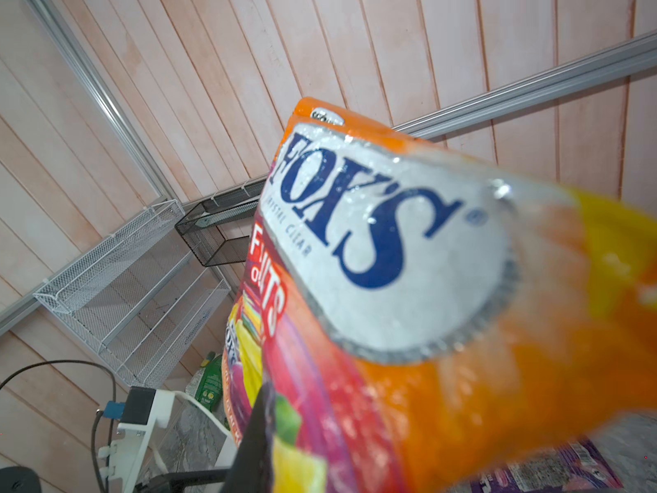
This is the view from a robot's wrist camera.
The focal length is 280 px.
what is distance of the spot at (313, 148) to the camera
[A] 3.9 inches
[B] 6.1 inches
A
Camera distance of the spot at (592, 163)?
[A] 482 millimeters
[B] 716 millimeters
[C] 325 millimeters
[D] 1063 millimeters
A
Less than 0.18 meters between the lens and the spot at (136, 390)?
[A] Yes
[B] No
B
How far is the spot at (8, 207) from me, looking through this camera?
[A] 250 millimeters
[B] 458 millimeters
B
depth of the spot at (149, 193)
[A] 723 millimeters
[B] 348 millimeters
A
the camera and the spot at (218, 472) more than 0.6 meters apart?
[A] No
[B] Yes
A
